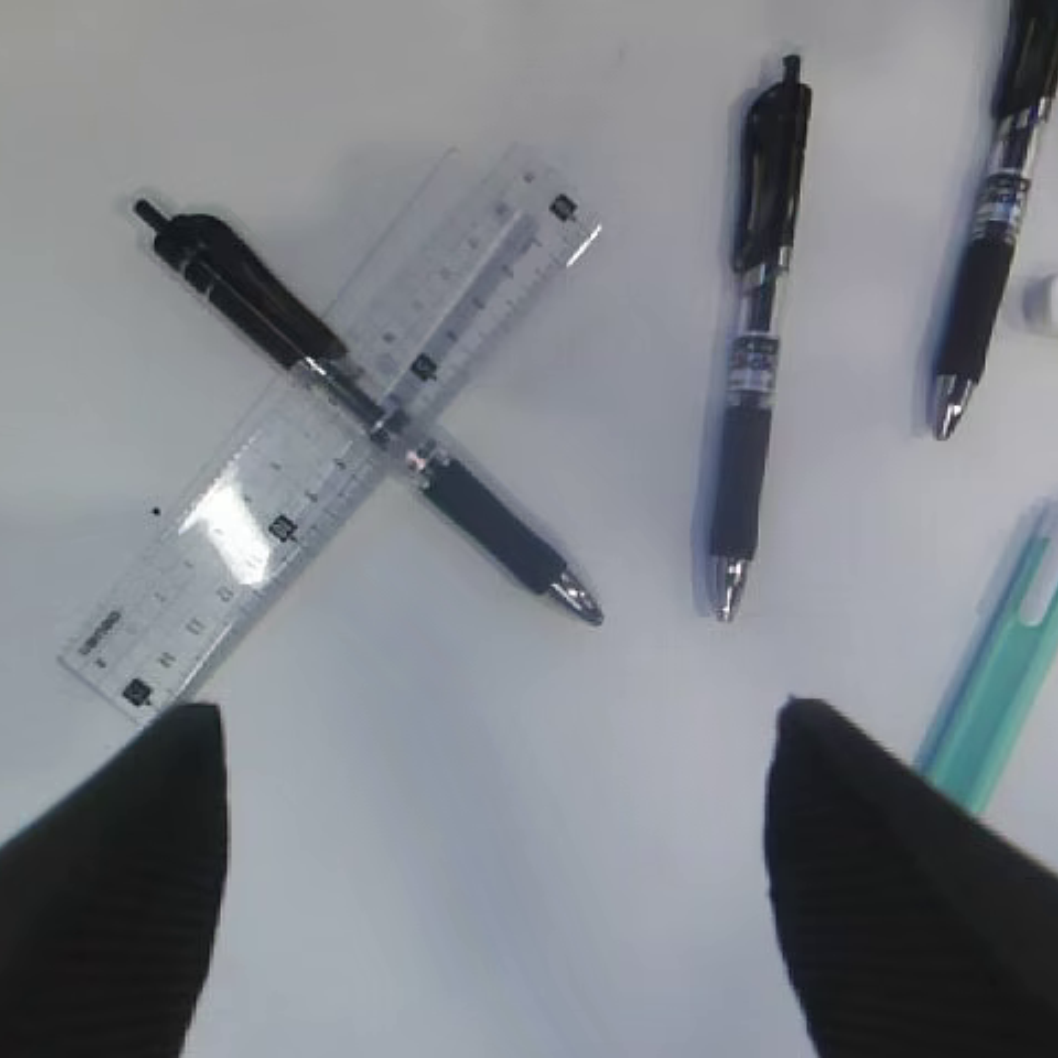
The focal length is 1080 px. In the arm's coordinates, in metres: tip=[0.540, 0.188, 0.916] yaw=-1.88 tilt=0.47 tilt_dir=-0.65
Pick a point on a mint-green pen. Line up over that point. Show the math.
Mint-green pen: pixel (970, 743)
Spot straight below the gripper: (391, 665)
Offset right in the image ≈ 0.147 m
Offset up in the image ≈ -0.019 m
Image right, in the arm's axes = (cos(yaw), sin(yaw)) = (cos(-1.88), sin(-1.88)) = (-0.304, -0.953)
Image up, in the arm's axes = (-sin(yaw), cos(yaw)) = (0.953, -0.304)
Move = offset right × image right + offset up × image up = 0.147 × (-0.304, -0.953) + (-0.019) × (0.953, -0.304) = (-0.063, -0.134) m
Goal = tip + move = (0.540, 0.188) + (-0.063, -0.134) = (0.477, 0.054) m
Distance to move = √((-0.063)² + (-0.134)²) = 0.148 m
Lined up before the move (within 0.02 m)? 0.148 ≥ 0.02, so no
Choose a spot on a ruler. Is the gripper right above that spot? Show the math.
Ruler: pixel (294, 472)
Spot straight below the gripper: (391, 665)
Offset right in the image ≈ -0.024 m
Offset up in the image ≈ 0.046 m
Image right, in the arm's axes = (cos(yaw), sin(yaw)) = (cos(-1.88), sin(-1.88)) = (-0.304, -0.953)
Image up, in the arm's axes = (-sin(yaw), cos(yaw)) = (0.953, -0.304)
Move = offset right × image right + offset up × image up = -0.024 × (-0.304, -0.953) + 0.046 × (0.953, -0.304) = (0.051, 0.009) m
Goal = tip + move = (0.540, 0.188) + (0.051, 0.009) = (0.591, 0.197) m
Distance to move = √(0.051² + 0.009²) = 0.052 m
Lined up (within 0.02 m)? 0.052 ≥ 0.02, so no
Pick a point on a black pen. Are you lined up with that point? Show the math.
Black pen: pixel (955, 375)
Spot straight below the gripper: (391, 665)
Offset right in the image ≈ 0.145 m
Offset up in the image ≈ 0.075 m
Image right, in the arm's axes = (cos(yaw), sin(yaw)) = (cos(-1.88), sin(-1.88)) = (-0.304, -0.953)
Image up, in the arm's axes = (-sin(yaw), cos(yaw)) = (0.953, -0.304)
Move = offset right × image right + offset up × image up = 0.145 × (-0.304, -0.953) + 0.075 × (0.953, -0.304) = (0.027, -0.161) m
Goal = tip + move = (0.540, 0.188) + (0.027, -0.161) = (0.567, 0.027) m
Distance to move = √(0.027² + (-0.161)²) = 0.163 m
Lined up (within 0.02 m)? 0.163 ≥ 0.02, so no
